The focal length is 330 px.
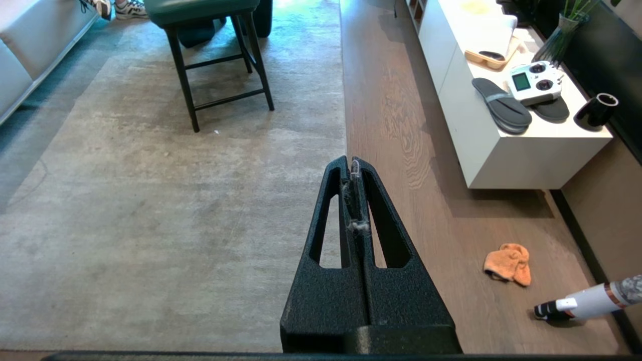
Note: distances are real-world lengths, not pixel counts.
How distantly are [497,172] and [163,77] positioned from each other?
1.818 m

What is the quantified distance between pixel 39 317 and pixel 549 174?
1.911m

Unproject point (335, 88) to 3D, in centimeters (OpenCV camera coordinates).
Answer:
(8.5, -55.6, 184.5)

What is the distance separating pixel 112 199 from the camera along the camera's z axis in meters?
1.388

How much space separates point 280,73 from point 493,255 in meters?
1.470

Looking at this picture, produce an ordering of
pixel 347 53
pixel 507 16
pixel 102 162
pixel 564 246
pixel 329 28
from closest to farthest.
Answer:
pixel 564 246, pixel 507 16, pixel 102 162, pixel 347 53, pixel 329 28

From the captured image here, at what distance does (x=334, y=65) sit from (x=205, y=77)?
76.8 centimetres

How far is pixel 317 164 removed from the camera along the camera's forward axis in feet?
4.948

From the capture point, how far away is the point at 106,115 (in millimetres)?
1696

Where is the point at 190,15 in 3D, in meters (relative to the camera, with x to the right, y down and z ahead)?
(-0.484, -0.638, 1.200)

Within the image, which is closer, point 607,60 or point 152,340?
point 152,340

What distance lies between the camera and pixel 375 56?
204.6 cm

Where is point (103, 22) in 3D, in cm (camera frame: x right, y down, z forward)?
(-153.2, -116.0, 226.1)

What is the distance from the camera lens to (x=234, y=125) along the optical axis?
1.662 metres

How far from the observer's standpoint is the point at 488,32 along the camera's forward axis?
133.5cm

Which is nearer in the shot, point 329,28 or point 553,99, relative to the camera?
point 553,99

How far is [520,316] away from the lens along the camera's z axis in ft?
3.671

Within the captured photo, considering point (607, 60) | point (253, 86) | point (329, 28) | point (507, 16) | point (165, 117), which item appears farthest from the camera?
point (329, 28)

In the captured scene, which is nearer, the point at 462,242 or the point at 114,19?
the point at 462,242

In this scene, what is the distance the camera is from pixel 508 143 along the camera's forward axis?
110.1cm

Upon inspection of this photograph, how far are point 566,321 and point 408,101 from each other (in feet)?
4.001

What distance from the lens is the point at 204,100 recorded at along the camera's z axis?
69.54 inches

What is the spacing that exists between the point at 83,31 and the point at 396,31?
1986mm
